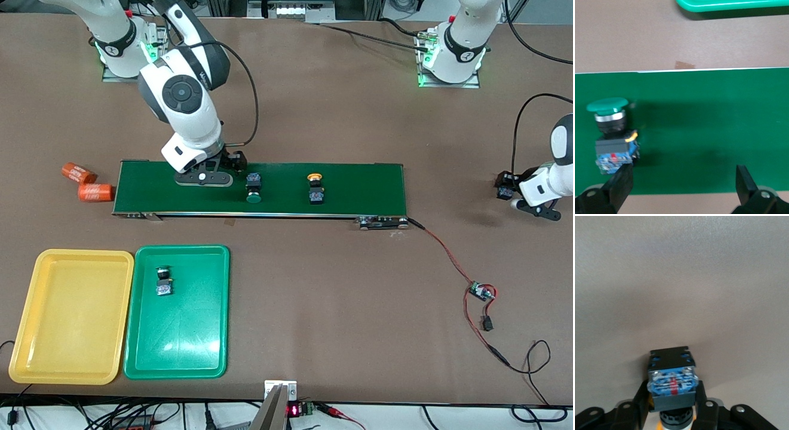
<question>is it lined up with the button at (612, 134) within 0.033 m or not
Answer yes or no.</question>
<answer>No</answer>
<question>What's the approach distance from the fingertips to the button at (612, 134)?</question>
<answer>About 0.016 m, forward only.</answer>
